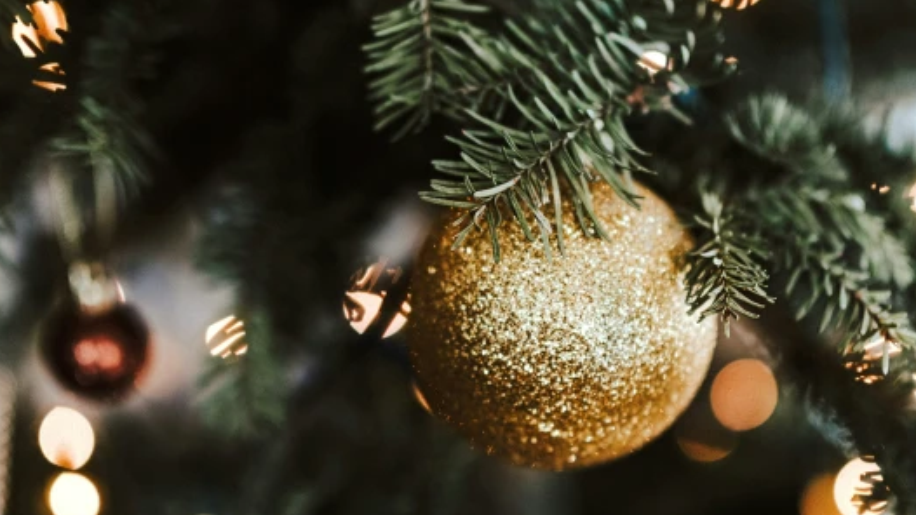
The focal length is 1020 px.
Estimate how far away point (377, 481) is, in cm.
42.7
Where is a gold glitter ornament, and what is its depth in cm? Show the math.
Location: (561, 334)
Edges: (411, 352), (711, 321)
Size in pixels = √((711 − 411)² + (352 − 321)²) = 302 px
True size ≈ 7.2 cm
Depth = focal length × true size / size in pixels = 1020 × 7.2 / 302 = 24.3 cm
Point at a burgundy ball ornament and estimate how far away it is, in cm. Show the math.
Location: (96, 340)
Edges: (82, 265), (107, 401)
Size in pixels = √((107 − 82)² + (401 − 265)²) = 138 px
True size ≈ 4.8 cm
Depth = focal length × true size / size in pixels = 1020 × 4.8 / 138 = 35.5 cm
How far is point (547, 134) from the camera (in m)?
0.221
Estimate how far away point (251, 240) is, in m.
0.325
